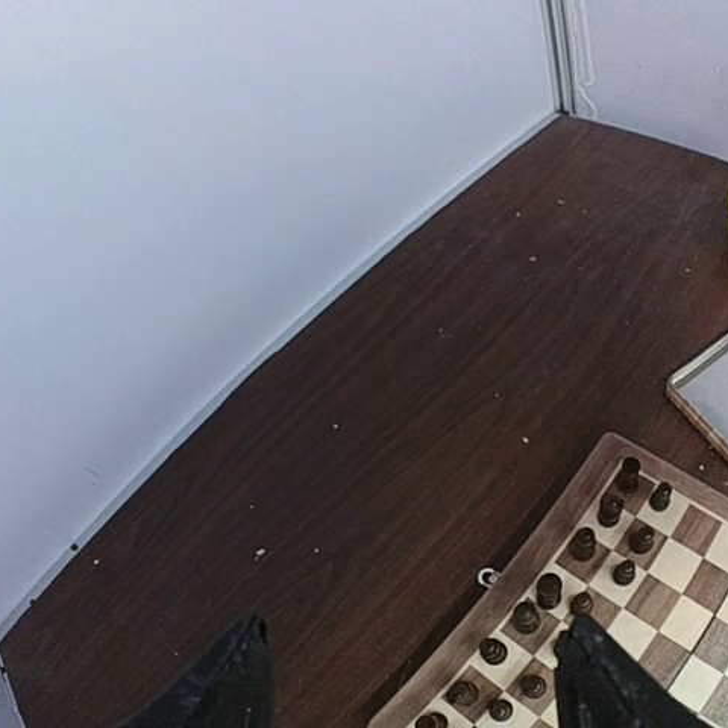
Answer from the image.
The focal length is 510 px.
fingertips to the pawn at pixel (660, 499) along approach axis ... 20.2cm
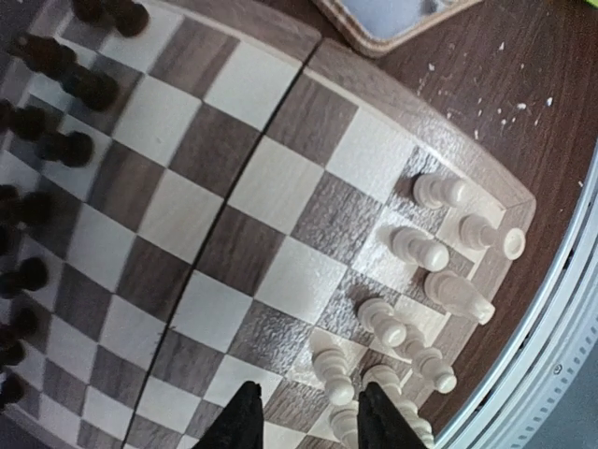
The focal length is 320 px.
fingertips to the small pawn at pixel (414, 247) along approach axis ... 4.5cm
